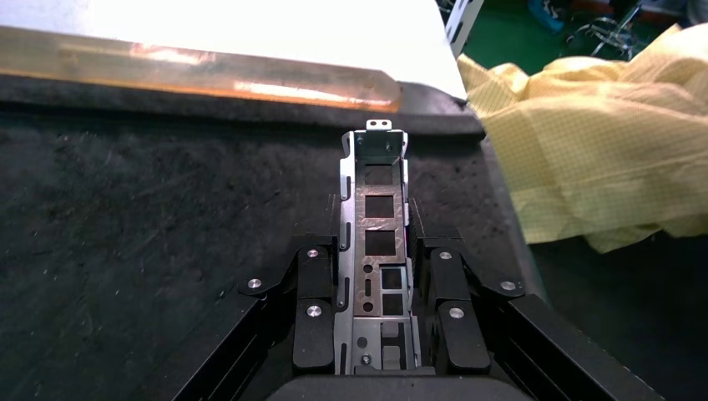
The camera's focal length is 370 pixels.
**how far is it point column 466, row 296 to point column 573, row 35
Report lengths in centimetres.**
Roughly 264.2 centimetres in a straight line.

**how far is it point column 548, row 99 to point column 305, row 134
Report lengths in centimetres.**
Roughly 24.8 centimetres in a straight line.

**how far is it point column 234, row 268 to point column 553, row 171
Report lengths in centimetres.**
Roughly 29.7 centimetres in a straight line.

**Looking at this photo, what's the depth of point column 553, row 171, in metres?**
Estimated at 0.339 metres.

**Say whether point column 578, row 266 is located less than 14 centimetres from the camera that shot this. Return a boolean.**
false

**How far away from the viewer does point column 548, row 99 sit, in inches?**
I'd estimate 13.7 inches.

